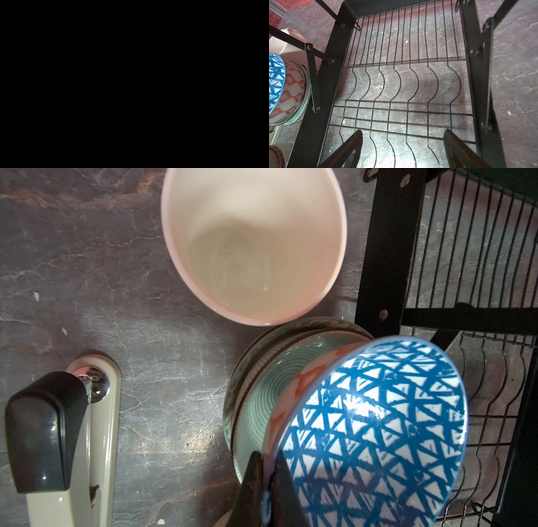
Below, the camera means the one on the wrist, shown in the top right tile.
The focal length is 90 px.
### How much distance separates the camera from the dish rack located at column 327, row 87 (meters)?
0.201

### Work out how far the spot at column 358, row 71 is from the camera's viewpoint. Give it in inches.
9.9

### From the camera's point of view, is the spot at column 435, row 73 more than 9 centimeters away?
Yes

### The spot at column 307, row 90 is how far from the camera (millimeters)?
173

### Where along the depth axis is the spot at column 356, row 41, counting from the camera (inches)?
11.1

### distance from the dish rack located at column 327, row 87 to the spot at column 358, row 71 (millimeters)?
77

